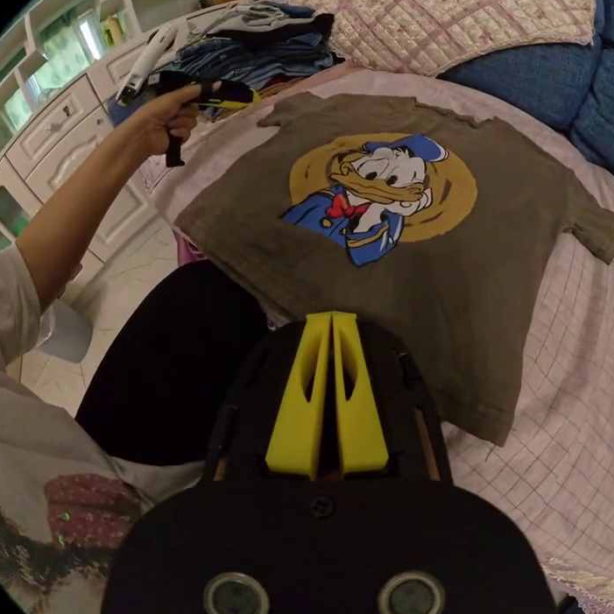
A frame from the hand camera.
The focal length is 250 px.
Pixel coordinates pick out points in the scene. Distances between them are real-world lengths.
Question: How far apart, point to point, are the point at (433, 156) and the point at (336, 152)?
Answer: About 124 mm.

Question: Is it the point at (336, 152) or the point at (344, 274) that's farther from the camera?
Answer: The point at (336, 152).

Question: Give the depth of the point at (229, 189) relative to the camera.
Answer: About 307 mm.

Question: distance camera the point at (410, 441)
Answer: About 58 mm.

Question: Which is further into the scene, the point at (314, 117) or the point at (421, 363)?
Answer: The point at (314, 117).

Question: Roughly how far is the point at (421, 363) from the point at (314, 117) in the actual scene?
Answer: About 431 mm.

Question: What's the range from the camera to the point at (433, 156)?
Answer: About 252 mm.

